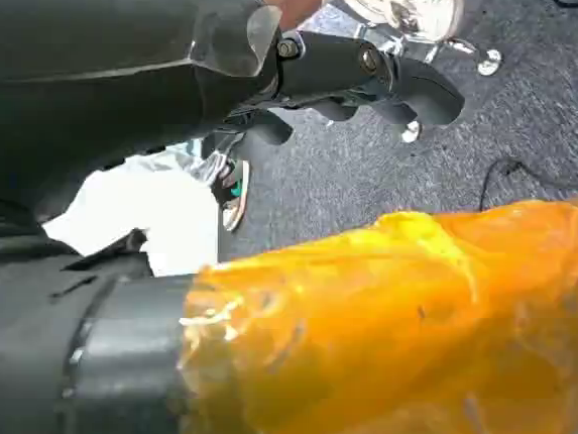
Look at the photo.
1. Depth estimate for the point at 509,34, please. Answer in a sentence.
In camera coordinates, the point at 509,34 has a depth of 420 mm.
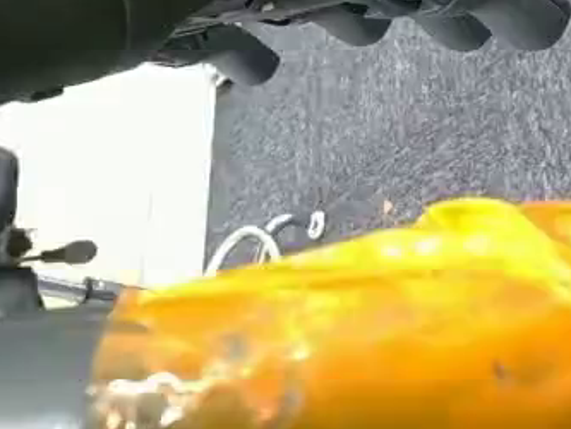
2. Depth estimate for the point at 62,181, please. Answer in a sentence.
In camera coordinates, the point at 62,181 has a depth of 673 mm.
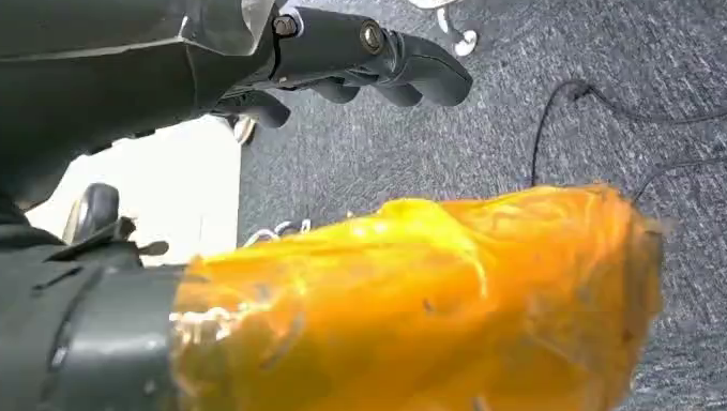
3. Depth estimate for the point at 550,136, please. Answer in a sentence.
In camera coordinates, the point at 550,136 has a depth of 401 mm.
